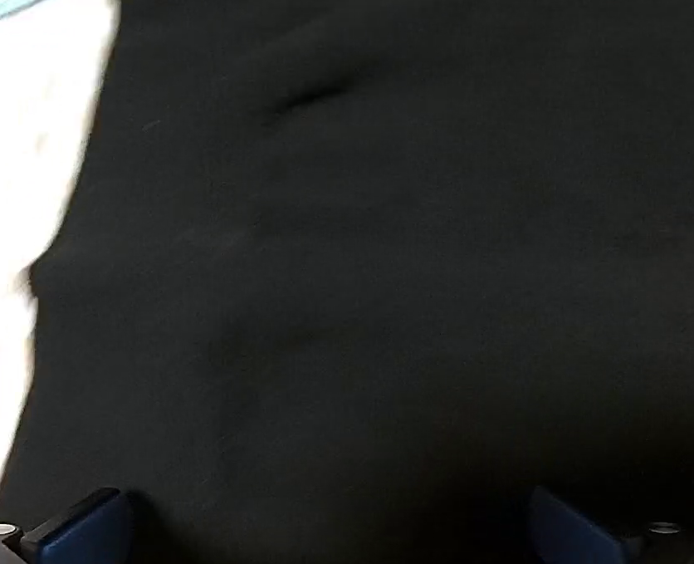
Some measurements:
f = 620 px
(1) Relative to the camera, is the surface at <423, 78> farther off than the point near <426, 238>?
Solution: yes
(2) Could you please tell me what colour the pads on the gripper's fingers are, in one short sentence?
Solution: The pads are dark blue.
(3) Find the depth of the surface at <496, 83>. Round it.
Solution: 20 cm
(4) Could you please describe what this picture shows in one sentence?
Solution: A large piece of dark fabric fills most of the view, with a bright white area along the left side and the tips of a gripper at the bottom corners.
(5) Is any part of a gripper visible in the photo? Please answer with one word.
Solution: Yes
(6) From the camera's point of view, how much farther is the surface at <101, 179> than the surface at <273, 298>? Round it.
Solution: 4 cm
